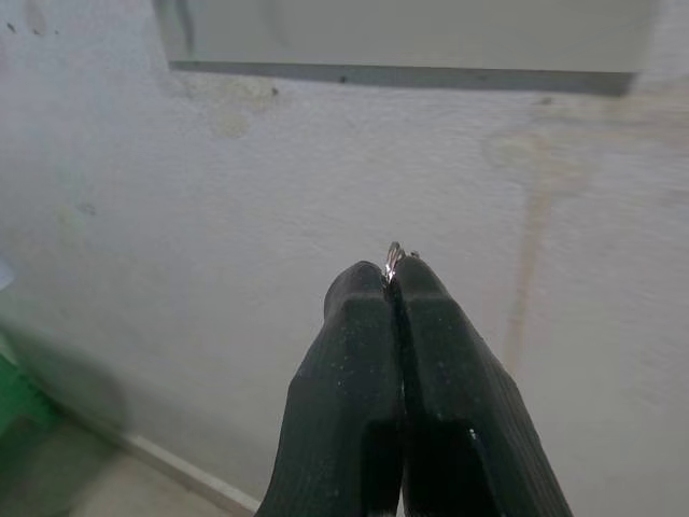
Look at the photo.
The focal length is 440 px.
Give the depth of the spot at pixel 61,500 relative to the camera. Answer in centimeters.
Around 86.0 cm.
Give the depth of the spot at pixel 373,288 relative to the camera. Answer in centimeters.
Around 8.3 cm.
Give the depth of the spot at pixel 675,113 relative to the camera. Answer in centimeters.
Around 21.3 cm.
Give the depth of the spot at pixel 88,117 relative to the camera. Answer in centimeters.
Around 41.4 cm.
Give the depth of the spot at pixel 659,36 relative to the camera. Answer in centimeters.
Around 20.0 cm.
